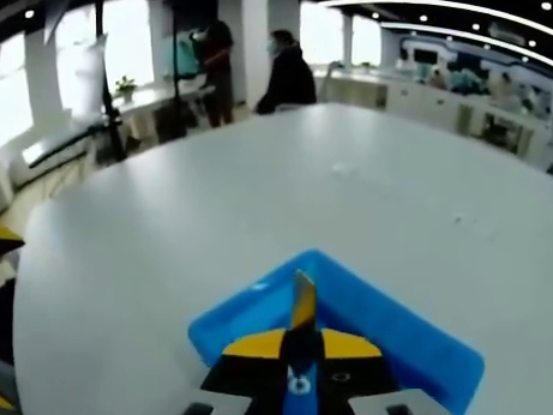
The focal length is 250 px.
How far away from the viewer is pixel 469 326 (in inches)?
6.75

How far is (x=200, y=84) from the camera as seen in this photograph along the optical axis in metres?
2.062

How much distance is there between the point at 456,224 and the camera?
0.300 m

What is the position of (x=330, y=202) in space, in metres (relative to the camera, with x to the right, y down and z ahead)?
(0.079, -0.008, 0.367)

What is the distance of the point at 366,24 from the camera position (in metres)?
4.388

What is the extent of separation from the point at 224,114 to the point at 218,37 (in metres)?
0.775

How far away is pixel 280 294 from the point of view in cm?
19.8

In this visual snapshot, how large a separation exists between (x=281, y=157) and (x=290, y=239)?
253 mm

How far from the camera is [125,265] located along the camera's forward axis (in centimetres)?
27.2

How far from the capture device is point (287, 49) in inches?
57.61

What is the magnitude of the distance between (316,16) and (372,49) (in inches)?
66.64

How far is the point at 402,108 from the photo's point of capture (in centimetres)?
216.3

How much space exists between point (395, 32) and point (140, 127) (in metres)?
5.538

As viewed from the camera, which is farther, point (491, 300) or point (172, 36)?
point (172, 36)

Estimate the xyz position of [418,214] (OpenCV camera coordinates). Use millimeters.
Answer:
(205, 10, 329)

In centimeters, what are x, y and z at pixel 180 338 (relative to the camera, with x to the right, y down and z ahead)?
(-8.9, 11.7, 19.5)

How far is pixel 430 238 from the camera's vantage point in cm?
28.5

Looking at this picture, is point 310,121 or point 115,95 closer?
point 310,121

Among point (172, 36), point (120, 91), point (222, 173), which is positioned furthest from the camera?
point (120, 91)

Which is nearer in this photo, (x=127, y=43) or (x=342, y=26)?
(x=127, y=43)

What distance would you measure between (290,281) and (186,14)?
174.7 cm

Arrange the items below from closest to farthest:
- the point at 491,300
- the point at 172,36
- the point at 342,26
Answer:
1. the point at 491,300
2. the point at 172,36
3. the point at 342,26

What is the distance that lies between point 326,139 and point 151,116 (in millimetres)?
2421
